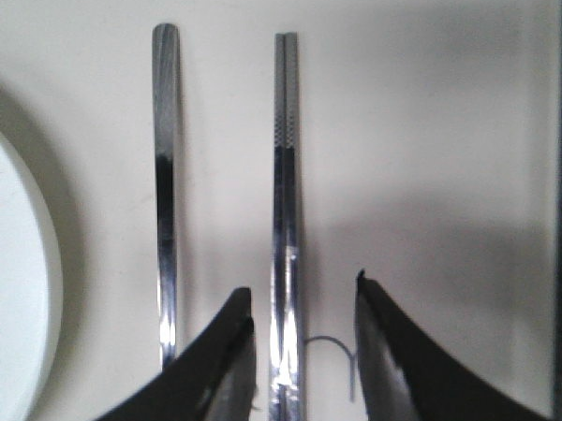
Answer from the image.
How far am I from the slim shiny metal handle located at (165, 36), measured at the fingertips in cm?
11.7
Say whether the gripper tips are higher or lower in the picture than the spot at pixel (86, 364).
higher
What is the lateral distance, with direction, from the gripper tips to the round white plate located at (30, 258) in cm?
left: 10.4
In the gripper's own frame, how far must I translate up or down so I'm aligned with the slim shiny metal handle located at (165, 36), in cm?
up: 6.4
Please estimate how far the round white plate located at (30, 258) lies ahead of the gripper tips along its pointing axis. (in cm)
5.6
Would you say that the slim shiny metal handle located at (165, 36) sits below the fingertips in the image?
no
